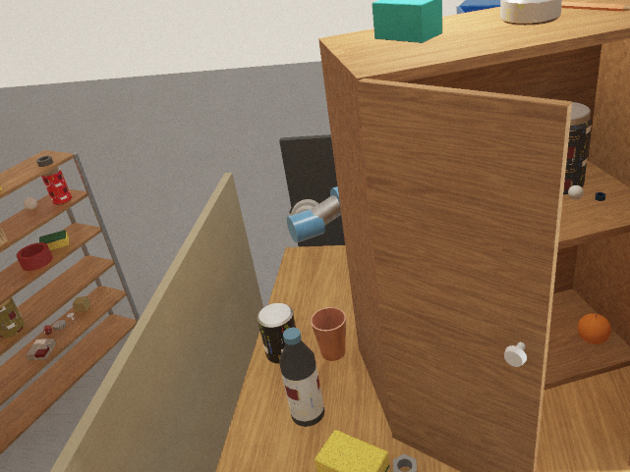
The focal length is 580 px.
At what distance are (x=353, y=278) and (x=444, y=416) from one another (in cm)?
30.0

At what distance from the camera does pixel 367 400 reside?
1.11m

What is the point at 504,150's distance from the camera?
611mm

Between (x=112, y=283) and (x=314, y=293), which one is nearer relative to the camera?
(x=314, y=293)

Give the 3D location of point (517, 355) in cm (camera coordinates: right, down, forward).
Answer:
(25.0, 14.8, 71.0)

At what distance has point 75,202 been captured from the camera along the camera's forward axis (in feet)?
6.92

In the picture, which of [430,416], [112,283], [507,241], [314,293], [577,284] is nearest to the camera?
[507,241]

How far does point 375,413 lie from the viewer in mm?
1085

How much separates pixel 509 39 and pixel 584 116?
0.872ft

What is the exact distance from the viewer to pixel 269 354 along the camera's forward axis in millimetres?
1221

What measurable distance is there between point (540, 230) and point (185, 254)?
2.527ft

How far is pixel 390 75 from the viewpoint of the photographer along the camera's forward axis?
27.70 inches

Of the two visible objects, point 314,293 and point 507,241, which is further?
point 314,293

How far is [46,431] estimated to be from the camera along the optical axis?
6.744 ft

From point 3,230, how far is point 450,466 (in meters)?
1.68

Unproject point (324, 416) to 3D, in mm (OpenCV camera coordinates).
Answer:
(19, 338, 1097)

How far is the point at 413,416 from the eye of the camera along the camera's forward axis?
96.1cm
